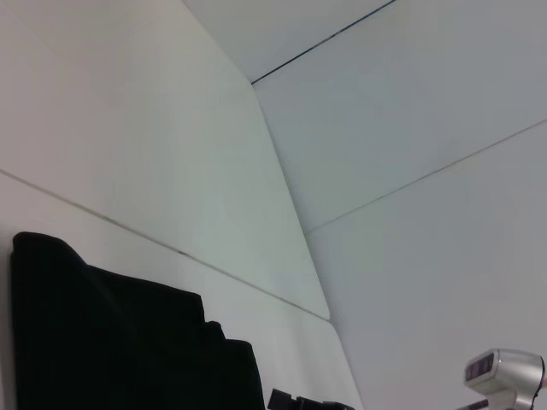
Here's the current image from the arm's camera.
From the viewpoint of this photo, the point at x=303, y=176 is 104.1 cm away.
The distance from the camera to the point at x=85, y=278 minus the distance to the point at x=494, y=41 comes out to -57.3 cm.
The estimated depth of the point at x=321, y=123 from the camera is 106.0 cm.
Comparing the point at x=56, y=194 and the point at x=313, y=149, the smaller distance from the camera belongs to the point at x=56, y=194.
